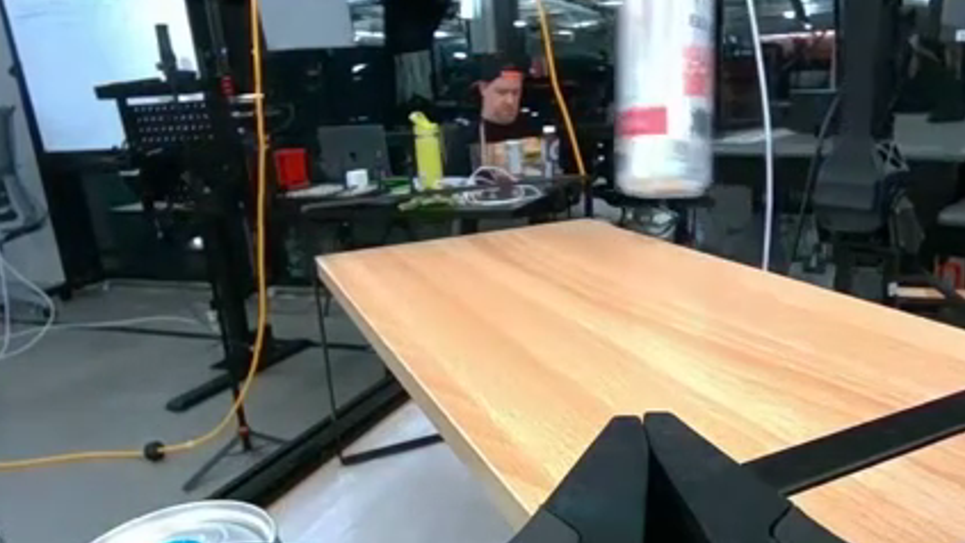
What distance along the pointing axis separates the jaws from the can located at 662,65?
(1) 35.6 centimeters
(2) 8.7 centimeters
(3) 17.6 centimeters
(1)
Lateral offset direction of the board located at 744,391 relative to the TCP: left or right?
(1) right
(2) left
(1)
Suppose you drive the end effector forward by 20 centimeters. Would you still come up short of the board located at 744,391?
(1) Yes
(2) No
(2)
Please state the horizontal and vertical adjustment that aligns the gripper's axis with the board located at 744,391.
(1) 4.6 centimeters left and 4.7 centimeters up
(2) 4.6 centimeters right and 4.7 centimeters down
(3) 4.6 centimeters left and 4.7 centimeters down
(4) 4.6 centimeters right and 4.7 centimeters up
(2)
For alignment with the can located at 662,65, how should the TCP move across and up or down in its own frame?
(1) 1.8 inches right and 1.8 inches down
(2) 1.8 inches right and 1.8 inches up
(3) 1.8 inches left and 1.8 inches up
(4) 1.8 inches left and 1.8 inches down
(2)
